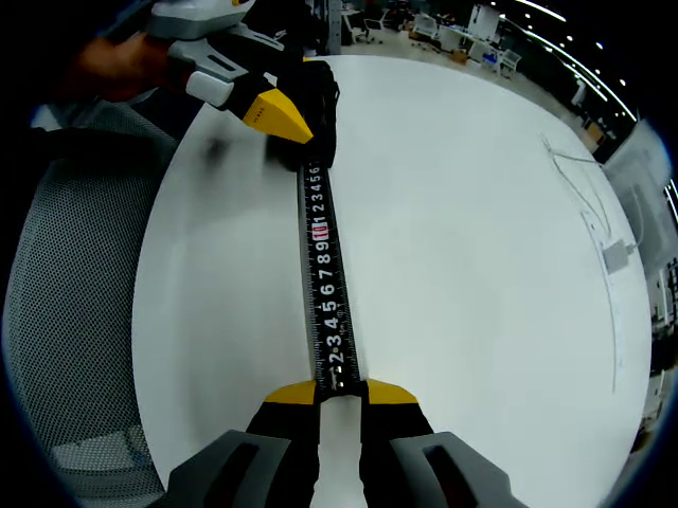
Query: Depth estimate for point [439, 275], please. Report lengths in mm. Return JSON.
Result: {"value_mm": 145}
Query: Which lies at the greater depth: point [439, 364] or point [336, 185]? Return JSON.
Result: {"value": "point [336, 185]"}
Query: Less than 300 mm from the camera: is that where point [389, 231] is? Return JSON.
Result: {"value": true}
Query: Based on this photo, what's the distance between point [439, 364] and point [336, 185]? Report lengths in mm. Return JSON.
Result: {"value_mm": 150}
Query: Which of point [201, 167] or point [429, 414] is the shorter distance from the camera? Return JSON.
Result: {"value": "point [429, 414]"}
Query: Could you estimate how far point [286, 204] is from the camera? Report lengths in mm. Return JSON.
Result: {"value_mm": 163}
